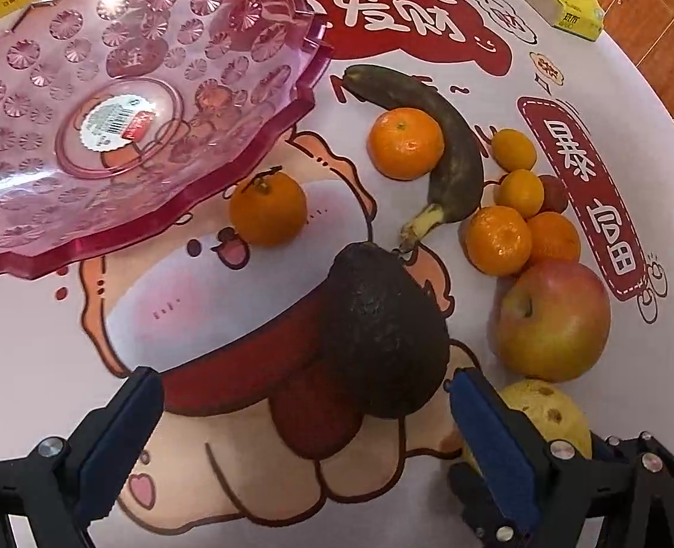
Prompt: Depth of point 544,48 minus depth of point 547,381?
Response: 19.9cm

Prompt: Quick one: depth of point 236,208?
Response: 17.1cm

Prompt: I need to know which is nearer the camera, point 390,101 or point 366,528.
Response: Point 366,528

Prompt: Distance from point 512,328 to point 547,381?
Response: 3.6cm

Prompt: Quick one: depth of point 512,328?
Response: 16.7cm

